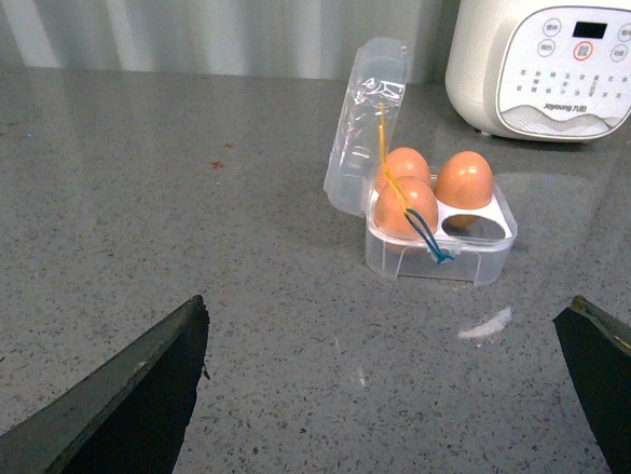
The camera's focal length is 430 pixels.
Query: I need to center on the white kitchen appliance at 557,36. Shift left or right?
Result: Right, judging by the image.
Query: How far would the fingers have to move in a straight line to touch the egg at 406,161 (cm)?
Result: It's 21.4 cm.
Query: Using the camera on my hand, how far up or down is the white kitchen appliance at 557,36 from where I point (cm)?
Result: Move 1.8 cm up.
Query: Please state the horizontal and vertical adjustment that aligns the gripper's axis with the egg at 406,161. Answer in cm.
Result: You'd move 3.5 cm right and 4.6 cm down.
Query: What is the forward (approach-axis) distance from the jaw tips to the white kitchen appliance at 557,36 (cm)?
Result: Estimated 36.9 cm.
